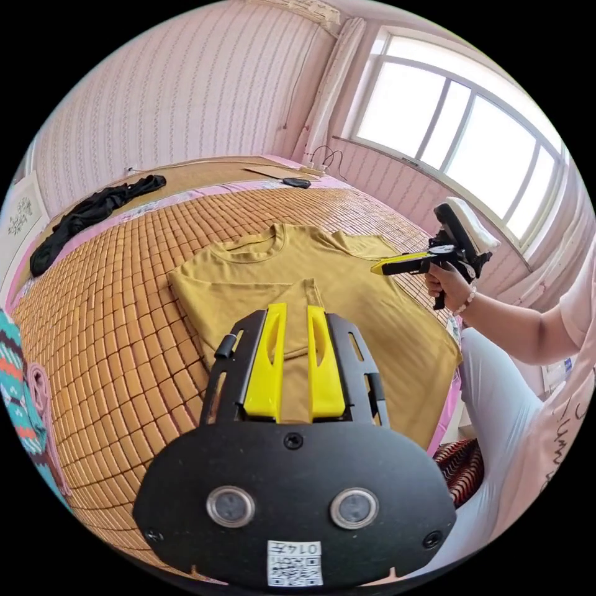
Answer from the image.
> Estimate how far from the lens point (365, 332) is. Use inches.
~12.1 in
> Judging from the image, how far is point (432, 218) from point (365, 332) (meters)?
~1.602 m
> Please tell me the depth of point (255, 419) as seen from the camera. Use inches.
~2.4 in
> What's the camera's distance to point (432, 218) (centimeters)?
~118.9 cm
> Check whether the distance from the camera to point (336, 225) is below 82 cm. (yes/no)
yes
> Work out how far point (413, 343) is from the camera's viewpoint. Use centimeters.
~31.6 cm
